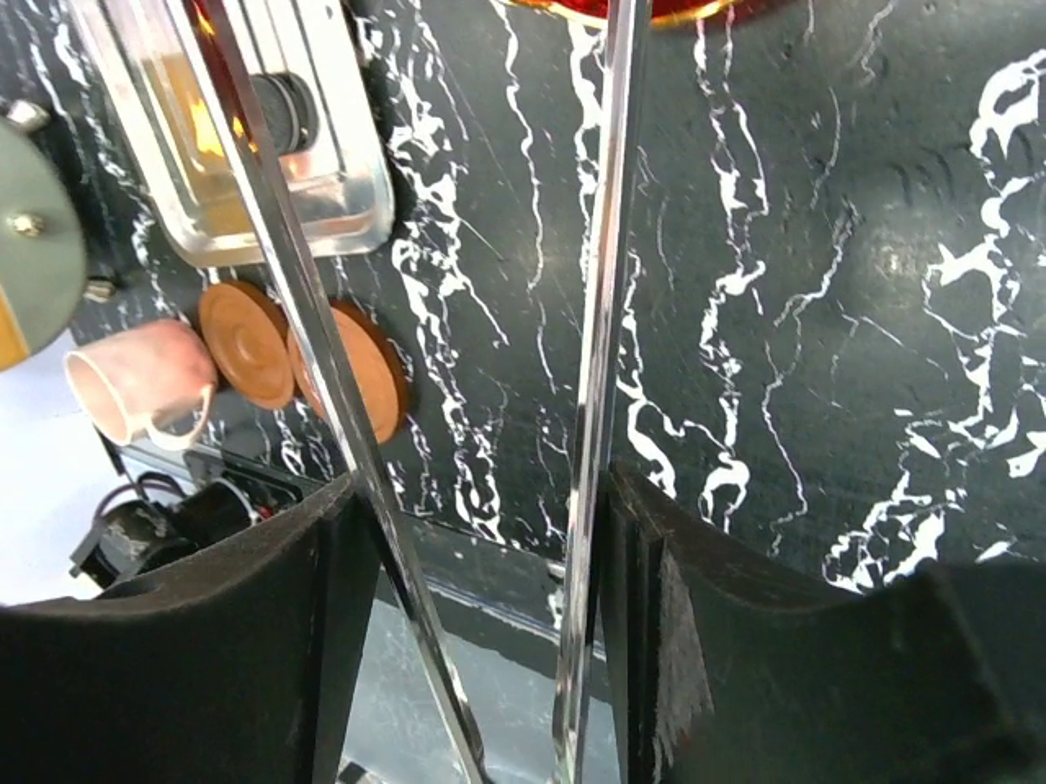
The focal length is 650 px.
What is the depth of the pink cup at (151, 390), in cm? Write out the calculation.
True span: about 10.8 cm
Opposite edges: (87, 412), (214, 369)
Apparent span = sqrt((214 - 87)^2 + (412 - 369)^2) = 134 px
Distance = focal length * true span / apparent span = 650 * 10.8 / 134 = 52.4 cm
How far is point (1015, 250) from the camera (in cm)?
21.8
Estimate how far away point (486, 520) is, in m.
0.452
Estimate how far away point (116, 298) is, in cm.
62.7
